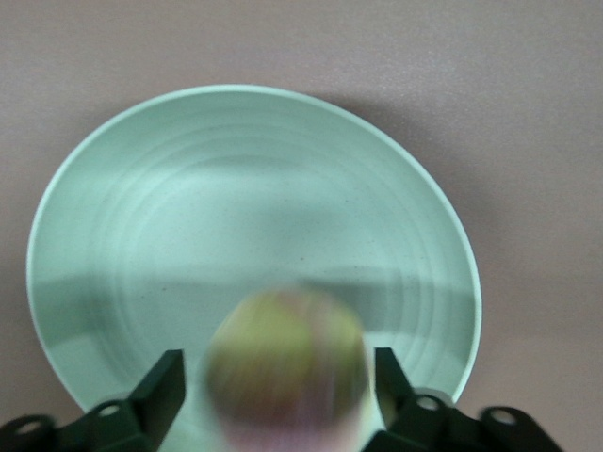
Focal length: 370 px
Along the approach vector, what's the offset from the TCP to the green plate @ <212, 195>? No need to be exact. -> about 3 cm
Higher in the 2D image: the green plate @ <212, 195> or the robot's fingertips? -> the green plate @ <212, 195>
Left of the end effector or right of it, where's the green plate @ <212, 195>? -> left
